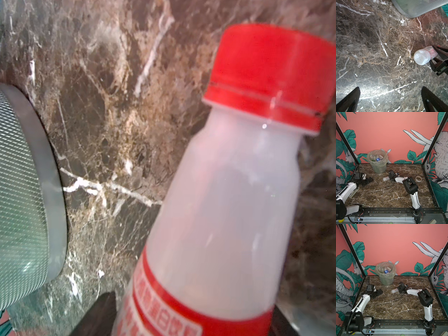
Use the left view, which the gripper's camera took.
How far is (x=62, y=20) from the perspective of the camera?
171 millimetres

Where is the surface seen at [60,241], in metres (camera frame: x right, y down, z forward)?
(-0.099, 0.064, 0.228)

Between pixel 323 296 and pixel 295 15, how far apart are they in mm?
92

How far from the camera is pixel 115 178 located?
0.531 feet

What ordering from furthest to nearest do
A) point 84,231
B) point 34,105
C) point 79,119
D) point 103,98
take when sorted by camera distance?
point 34,105, point 84,231, point 79,119, point 103,98

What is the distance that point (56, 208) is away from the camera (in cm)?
21.6

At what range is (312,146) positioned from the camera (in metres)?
0.078

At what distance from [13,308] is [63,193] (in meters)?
0.395

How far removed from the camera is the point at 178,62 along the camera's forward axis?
11.0cm

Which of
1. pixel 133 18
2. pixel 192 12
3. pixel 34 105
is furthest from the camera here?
pixel 34 105

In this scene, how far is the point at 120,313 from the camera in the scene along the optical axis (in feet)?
0.251

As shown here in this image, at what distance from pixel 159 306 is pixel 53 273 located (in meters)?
0.229

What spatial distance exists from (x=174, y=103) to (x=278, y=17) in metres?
0.054

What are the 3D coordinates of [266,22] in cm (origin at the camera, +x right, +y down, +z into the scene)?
(3.5, -4.7, 8.1)

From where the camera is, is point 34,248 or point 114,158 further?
point 34,248

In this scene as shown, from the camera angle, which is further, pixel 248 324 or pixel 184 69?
pixel 184 69

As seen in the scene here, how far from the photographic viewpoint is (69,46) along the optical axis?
17.1 centimetres

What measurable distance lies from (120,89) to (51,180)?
11.5 centimetres

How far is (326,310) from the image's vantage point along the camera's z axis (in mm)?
85

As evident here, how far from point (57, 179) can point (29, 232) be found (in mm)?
45

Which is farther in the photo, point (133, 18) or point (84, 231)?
point (84, 231)

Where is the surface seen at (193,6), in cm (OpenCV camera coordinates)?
(1.1, -6.4, 9.9)

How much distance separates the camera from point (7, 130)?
203 millimetres
